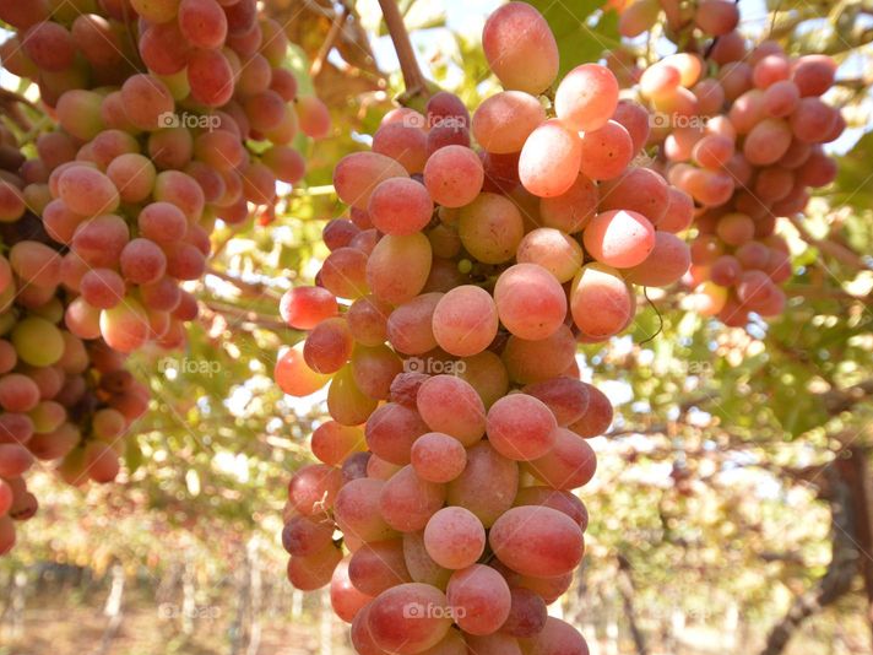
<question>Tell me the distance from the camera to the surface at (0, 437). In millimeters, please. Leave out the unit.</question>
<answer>484</answer>
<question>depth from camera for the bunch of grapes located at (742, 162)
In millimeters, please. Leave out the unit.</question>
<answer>572</answer>
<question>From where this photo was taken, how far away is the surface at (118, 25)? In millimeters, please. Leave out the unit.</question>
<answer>471</answer>
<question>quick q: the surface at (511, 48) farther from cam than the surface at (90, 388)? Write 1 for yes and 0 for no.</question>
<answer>0</answer>
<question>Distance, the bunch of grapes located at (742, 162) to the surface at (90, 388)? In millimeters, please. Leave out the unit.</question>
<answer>489</answer>
